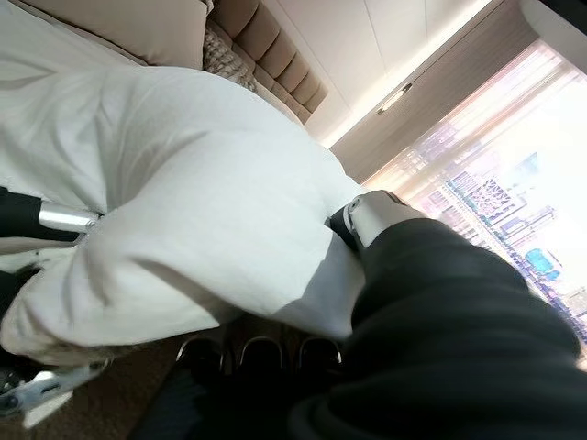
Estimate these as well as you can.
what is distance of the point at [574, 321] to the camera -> It's about 1.71 meters away.
